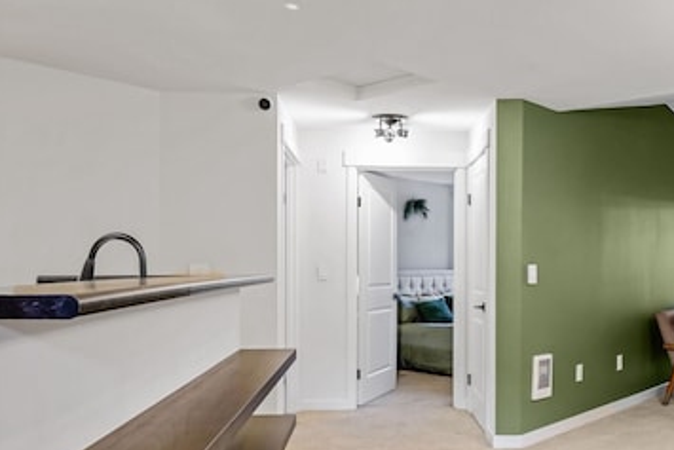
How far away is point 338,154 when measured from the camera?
535 cm

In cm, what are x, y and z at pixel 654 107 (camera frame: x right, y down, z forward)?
(274, -102, 540)

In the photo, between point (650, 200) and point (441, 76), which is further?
point (650, 200)

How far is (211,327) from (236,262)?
2.08 metres

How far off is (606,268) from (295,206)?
2483 millimetres

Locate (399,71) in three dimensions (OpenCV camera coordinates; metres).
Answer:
(0.39, -0.92, 3.95)

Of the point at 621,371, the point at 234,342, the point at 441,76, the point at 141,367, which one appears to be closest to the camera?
the point at 141,367

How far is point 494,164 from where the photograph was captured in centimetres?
431

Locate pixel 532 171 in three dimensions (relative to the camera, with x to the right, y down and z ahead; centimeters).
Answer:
(132, -36, 427)

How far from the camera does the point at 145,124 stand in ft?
13.6

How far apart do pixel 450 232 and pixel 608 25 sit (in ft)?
19.4

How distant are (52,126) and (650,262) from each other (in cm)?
455

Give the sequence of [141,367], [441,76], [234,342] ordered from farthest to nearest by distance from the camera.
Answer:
[441,76] → [234,342] → [141,367]

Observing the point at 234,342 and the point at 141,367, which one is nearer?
the point at 141,367

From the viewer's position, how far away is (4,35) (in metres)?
3.25

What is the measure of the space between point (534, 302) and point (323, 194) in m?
1.96

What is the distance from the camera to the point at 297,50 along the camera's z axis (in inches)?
131

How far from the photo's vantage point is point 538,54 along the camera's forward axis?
321cm

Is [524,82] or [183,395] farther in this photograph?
[524,82]

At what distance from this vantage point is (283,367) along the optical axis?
6.58 ft

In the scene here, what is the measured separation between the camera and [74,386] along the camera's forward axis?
112cm

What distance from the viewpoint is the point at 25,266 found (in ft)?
12.0

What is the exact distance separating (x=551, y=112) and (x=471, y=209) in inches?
38.9
